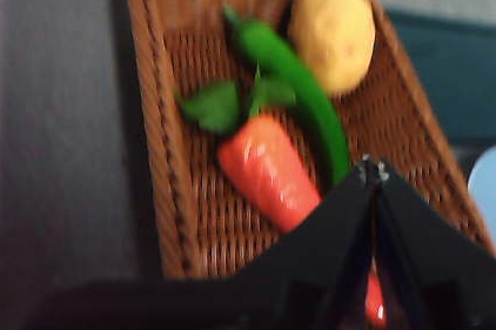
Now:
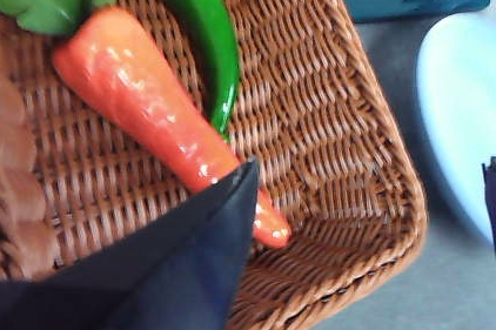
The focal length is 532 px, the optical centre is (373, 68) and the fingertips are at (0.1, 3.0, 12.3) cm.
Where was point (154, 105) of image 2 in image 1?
[288, 190]
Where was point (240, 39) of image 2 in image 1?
[350, 150]
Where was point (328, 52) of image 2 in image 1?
[422, 160]
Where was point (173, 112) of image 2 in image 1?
[301, 196]
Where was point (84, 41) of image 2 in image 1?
[242, 138]
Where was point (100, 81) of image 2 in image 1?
[251, 168]
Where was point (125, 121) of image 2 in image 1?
[264, 202]
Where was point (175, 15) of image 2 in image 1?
[302, 129]
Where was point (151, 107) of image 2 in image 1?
[285, 192]
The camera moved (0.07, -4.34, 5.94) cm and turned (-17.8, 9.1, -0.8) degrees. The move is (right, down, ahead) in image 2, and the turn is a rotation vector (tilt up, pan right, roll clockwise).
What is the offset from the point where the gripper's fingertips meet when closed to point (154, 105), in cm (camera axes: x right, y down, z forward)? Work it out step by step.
In image 1: (288, 190)
Lens distortion: small
Without the rotation = (288, 190) rotated by (17.8, -9.1, 0.8) degrees = (200, 22)
Shift in y = 22 - 105 = -83 px
Pixels from centre = 22 - 68 = -46 px
Depth = (focal length × move down - pixels from centre × move ahead) / shift = (532 × (-4.34) - (-46) × 5.94) / (-83) = (-2308.88 - (-273.24)) / (-83) = -2035.64 / (-83) = 24.5 cm
Right of the camera = (x - centre x) × depth / focal length = (154 - 373) × 24.5 / 532 = -10.1 cm
Down from the camera = (y - centre y) × depth / focal length = (105 - 68) × 24.5 / 532 = 1.7 cm
From the fingertips = (right, down, depth) - fingertips = (-10.1, 1.7, 24.5) - (0.1, 3.0, 12.3) = (-10.2, -1.3, 12.2) cm
If I closed now, would that point be between the fingertips? no
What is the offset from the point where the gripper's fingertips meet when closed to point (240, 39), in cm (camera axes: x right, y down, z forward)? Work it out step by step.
In image 1: (350, 150)
Lens distortion: small
Without the rotation = (350, 150) rotated by (17.8, -9.1, 0.8) degrees = (263, -18)
Shift in y = -18 - 39 = -57 px
Pixels from centre = -18 - 68 = -86 px
Depth = (focal length × move down - pixels from centre × move ahead) / shift = (532 × (-4.34) - (-86) × 5.94) / (-57) = (-2308.88 - (-510.84)) / (-57) = -1798.04 / (-57) = 31.5 cm
Right of the camera = (x - centre x) × depth / focal length = (240 - 373) × 31.5 / 532 = -7.9 cm
Down from the camera = (y - centre y) × depth / focal length = (39 - 68) × 31.5 / 532 = -1.7 cm
From the fingertips = (right, down, depth) - fingertips = (-7.9, -1.7, 31.5) - (0.1, 3.0, 12.3) = (-8.0, -4.7, 19.2) cm
If I closed now, would that point be between the fingertips? no
